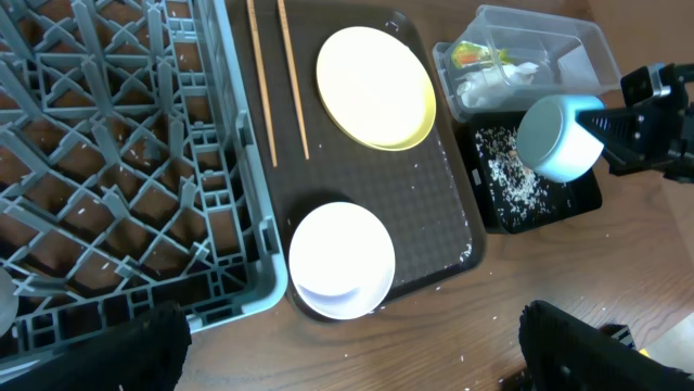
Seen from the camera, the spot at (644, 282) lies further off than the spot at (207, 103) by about 29.0cm.
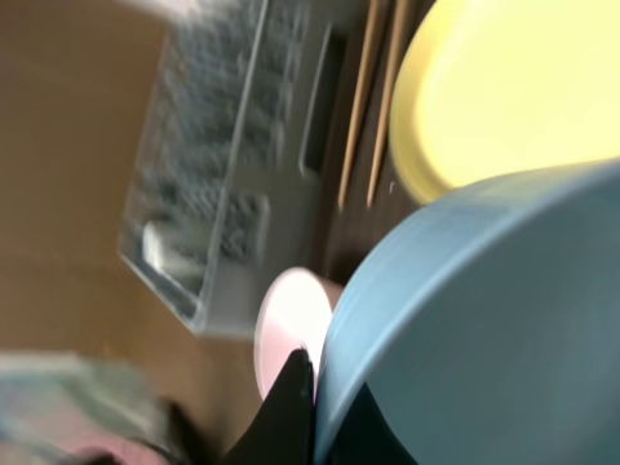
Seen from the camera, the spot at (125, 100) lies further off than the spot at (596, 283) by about 82.7cm.
